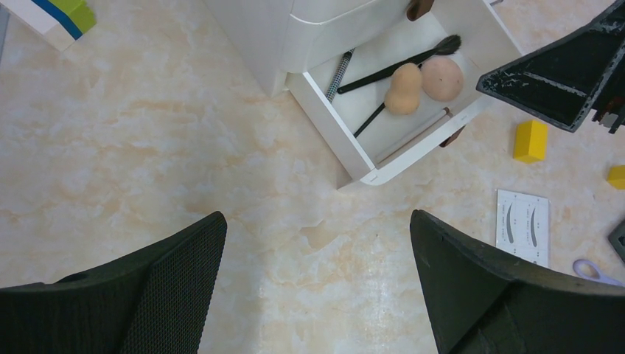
Relative position in the image: is the drawer seen at (x=400, y=138) right or left of the sponge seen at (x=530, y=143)?
(1) right
(2) left
2
Is 0.29 m of forward travel enough to carry the fingertips beyond the point where they line up with the sponge?
(1) Yes
(2) No
1
